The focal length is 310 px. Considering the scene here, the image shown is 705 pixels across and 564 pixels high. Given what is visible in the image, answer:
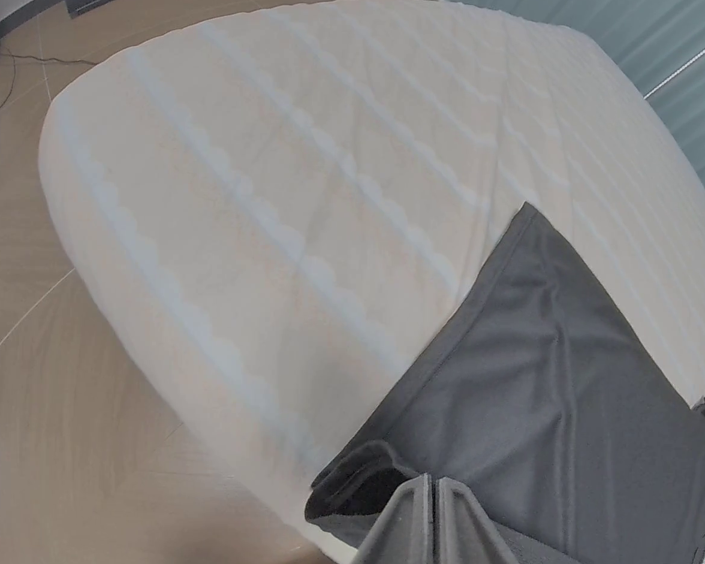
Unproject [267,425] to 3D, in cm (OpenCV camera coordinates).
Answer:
(-5.1, 7.8, 16.6)

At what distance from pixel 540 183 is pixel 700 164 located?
1.45 m

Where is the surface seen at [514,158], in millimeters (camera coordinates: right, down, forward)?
(169, -142, 303)

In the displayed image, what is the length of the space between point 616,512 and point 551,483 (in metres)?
0.11

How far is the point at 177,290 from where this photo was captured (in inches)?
7.13

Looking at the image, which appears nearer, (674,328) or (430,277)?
(430,277)

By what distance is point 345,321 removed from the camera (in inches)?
7.74

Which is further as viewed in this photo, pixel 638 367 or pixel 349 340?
pixel 638 367

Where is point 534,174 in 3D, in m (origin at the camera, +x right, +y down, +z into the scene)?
(0.195, -0.128, 0.302)

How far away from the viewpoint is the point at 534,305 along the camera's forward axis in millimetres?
226

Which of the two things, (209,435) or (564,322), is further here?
(564,322)

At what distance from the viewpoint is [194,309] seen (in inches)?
7.07

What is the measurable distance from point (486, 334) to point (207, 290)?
0.617 ft

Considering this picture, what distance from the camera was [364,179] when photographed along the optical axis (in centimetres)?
24.1

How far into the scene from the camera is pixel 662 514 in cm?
17.6

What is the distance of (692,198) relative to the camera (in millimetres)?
522

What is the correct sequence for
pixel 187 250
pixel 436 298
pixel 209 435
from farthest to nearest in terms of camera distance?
pixel 436 298 > pixel 187 250 > pixel 209 435

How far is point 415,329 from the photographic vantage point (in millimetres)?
205

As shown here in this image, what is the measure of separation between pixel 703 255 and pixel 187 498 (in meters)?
1.17

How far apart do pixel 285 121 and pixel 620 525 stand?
18.60 inches

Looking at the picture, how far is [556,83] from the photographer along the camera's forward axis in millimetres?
433

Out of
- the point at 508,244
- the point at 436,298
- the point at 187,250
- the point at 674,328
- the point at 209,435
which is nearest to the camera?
the point at 209,435

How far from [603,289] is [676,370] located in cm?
20.8
